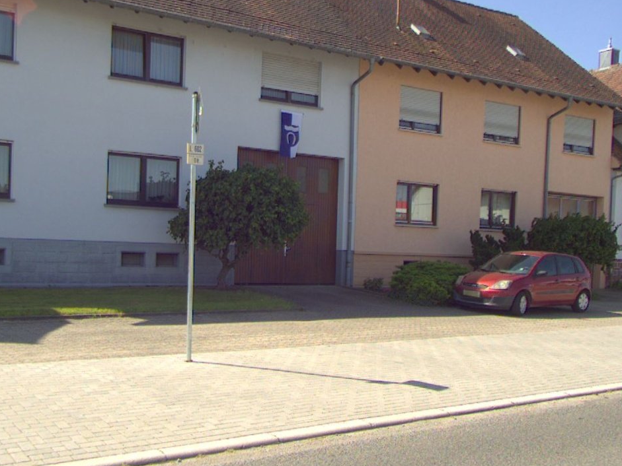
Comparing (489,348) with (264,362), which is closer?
(264,362)

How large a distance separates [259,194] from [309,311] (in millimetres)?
2883

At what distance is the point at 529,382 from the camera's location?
7.72 metres

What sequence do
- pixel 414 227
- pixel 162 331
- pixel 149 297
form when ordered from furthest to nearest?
1. pixel 414 227
2. pixel 149 297
3. pixel 162 331

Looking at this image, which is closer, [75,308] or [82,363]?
[82,363]

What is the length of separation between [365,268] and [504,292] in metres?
5.21

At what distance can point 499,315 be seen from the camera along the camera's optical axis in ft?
47.8

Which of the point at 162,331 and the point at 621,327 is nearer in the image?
the point at 162,331

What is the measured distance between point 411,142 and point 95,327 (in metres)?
13.9

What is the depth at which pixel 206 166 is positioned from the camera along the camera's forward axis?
15.5 meters

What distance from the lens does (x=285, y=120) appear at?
18.3 metres

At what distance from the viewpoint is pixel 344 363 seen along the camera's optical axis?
27.1 feet

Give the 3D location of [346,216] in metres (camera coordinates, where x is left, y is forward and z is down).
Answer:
(-0.98, 19.59, -0.46)

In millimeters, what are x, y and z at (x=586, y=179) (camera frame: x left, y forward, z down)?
(-10172, 26095, -1881)

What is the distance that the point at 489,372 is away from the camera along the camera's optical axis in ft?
27.0

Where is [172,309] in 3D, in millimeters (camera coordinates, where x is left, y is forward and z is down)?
(2658, 12189, 1402)

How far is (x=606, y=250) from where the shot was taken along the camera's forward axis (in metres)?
22.3

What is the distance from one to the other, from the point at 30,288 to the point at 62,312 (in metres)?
2.95

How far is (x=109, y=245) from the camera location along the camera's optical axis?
15542 millimetres

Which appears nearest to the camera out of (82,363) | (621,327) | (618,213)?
(82,363)

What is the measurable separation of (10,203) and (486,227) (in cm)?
1551

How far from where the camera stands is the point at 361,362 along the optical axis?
831 cm

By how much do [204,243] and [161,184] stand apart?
307 centimetres
